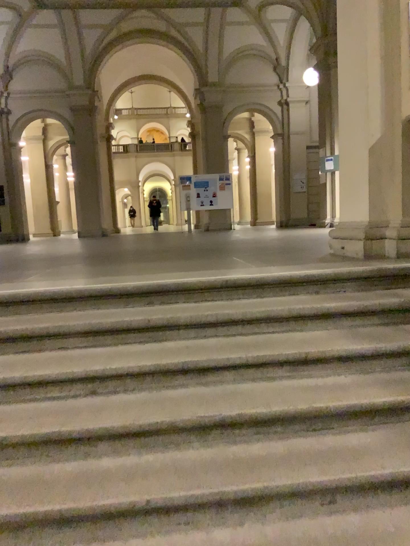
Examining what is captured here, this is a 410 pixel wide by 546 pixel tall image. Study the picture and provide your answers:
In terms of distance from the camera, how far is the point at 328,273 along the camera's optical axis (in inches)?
113

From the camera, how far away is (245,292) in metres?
2.81

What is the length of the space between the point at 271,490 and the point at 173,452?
421mm

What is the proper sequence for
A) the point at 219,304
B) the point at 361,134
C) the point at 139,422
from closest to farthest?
1. the point at 139,422
2. the point at 219,304
3. the point at 361,134

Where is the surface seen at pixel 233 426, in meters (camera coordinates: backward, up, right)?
(-2.00, -0.71, 0.13)

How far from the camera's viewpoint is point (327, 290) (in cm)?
278

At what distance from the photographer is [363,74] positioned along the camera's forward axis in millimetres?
3549

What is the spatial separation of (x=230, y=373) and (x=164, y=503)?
29.0 inches

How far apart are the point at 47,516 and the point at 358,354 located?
1.59 m

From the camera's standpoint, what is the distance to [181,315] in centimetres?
259

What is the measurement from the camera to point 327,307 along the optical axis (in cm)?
257

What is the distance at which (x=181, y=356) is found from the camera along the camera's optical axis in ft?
7.45

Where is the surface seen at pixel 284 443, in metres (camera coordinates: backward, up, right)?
(-1.88, -0.73, 0.33)

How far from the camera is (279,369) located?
226 centimetres

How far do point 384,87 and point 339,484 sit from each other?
290cm

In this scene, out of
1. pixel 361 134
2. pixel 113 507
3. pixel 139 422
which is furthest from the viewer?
pixel 361 134

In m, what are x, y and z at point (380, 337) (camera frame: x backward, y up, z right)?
(-2.35, -0.36, 0.91)

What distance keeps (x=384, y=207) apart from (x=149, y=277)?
6.18ft

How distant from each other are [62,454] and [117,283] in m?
1.18

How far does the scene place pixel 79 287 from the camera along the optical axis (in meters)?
2.80

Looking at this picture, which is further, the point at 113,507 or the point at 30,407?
the point at 30,407

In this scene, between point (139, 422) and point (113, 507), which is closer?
point (113, 507)
